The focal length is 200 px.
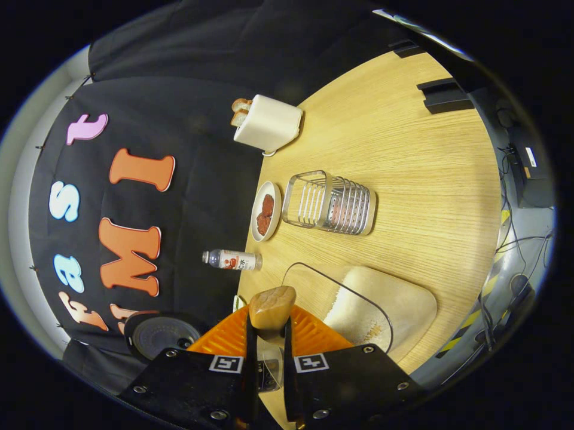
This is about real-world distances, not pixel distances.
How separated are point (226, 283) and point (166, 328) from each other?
490mm

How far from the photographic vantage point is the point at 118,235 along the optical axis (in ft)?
1.899

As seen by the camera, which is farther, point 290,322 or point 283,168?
point 283,168

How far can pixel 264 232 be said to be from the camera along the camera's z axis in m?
0.612

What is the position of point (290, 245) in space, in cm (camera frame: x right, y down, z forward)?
(0.9, 8.8, 48.7)

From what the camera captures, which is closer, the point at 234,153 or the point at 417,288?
the point at 417,288

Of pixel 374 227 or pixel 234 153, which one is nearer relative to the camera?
pixel 374 227

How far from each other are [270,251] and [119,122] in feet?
3.094

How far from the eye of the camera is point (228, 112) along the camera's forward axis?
0.755 metres

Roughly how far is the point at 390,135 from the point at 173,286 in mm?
970

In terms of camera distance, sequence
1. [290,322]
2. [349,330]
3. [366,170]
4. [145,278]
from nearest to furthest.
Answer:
1. [290,322]
2. [349,330]
3. [366,170]
4. [145,278]

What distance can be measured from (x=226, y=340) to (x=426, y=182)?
25.6 centimetres

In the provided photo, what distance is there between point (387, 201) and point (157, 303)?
3.275 ft

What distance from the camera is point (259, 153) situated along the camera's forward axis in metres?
0.858

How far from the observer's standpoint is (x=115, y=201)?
0.570m

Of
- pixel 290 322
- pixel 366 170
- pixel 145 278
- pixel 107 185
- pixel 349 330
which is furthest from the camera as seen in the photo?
pixel 145 278

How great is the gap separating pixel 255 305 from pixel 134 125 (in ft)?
3.153

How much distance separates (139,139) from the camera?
0.590m

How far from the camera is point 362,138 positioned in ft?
0.977

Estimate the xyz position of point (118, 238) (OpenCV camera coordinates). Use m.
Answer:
(-0.718, 0.112, 0.580)

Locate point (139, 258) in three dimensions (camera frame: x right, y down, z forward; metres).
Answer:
(-0.639, 0.217, 0.629)

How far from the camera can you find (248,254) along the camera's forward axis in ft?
1.993

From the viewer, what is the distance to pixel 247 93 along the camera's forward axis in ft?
2.474
